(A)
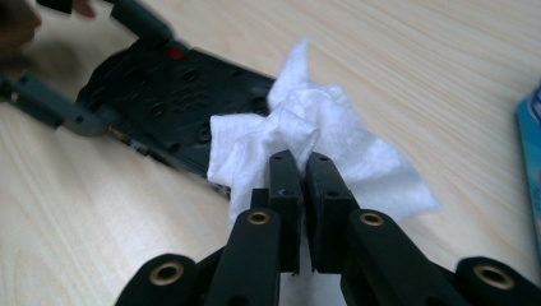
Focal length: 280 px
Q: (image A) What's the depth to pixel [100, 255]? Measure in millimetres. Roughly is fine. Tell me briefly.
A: Around 134 millimetres.
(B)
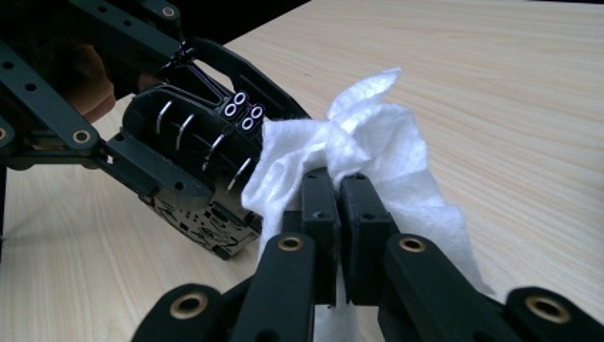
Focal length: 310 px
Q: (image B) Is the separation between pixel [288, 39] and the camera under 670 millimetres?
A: yes
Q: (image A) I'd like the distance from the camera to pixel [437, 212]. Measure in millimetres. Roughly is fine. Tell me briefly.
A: Roughly 142 millimetres.
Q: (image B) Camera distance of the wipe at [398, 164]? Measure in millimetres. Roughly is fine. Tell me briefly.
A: 114 millimetres.
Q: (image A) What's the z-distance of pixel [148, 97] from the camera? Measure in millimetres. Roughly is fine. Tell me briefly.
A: Estimated at 146 millimetres.
